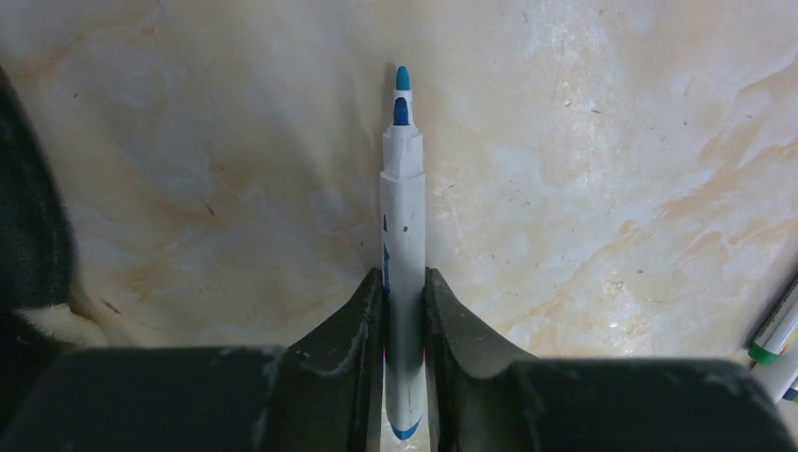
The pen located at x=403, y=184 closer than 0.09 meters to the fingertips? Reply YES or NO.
YES
